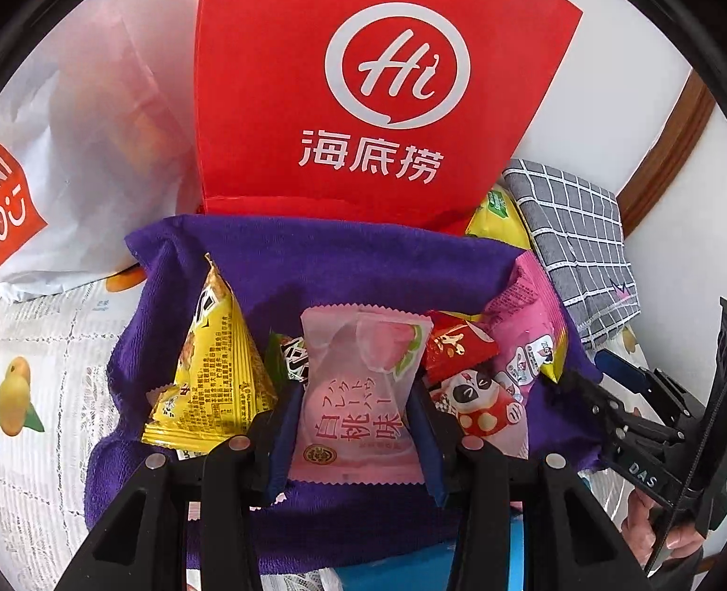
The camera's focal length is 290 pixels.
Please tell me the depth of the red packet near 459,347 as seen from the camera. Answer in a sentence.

In camera coordinates, the red packet near 459,347 has a depth of 158 millimeters.

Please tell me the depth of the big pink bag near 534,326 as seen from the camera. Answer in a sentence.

In camera coordinates, the big pink bag near 534,326 has a depth of 162 millimeters.

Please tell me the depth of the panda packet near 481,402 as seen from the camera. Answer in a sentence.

In camera coordinates, the panda packet near 481,402 has a depth of 131 millimeters.

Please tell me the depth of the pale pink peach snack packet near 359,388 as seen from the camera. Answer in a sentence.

In camera coordinates, the pale pink peach snack packet near 359,388 has a depth of 103 millimeters.

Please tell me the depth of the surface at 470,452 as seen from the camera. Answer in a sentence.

In camera coordinates, the surface at 470,452 has a depth of 68 millimeters.

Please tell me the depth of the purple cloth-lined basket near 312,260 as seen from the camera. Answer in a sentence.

In camera coordinates, the purple cloth-lined basket near 312,260 has a depth of 206 millimeters.

